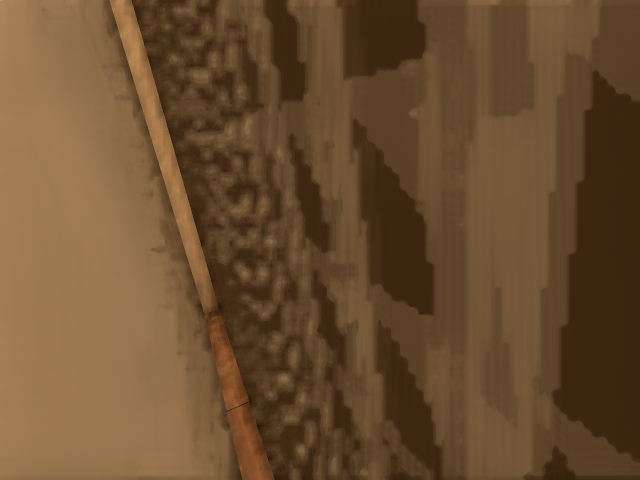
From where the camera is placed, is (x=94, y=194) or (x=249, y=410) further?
(x=249, y=410)

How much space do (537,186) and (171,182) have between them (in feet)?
5.742

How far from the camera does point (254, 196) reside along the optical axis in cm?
14.4

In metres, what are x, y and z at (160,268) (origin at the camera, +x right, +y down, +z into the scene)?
(-0.221, 0.039, 0.467)

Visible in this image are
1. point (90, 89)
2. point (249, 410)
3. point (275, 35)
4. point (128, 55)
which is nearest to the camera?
point (275, 35)

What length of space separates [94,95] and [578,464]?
42.9 centimetres

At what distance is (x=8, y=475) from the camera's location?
0.076m

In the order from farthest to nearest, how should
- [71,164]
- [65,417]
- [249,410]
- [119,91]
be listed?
[249,410], [119,91], [71,164], [65,417]

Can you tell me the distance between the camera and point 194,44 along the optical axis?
0.184 metres

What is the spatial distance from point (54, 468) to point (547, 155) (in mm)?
134

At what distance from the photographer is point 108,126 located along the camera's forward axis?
370mm

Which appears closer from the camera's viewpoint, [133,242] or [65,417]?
[65,417]

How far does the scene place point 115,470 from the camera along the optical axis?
13.3cm

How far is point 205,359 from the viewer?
84.9cm

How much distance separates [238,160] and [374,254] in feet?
0.374

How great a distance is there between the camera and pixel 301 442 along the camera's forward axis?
8.51 inches

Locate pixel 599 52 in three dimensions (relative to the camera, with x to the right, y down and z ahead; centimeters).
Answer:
(1.9, -1.3, 2.3)

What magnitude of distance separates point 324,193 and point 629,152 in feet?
0.179

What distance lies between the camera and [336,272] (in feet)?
0.261

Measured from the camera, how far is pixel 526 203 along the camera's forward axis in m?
0.031

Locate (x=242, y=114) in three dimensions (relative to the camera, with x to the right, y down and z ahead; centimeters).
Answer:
(-2.9, -4.6, 12.4)

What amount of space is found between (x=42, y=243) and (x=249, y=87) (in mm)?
98

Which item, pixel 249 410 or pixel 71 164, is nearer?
pixel 71 164
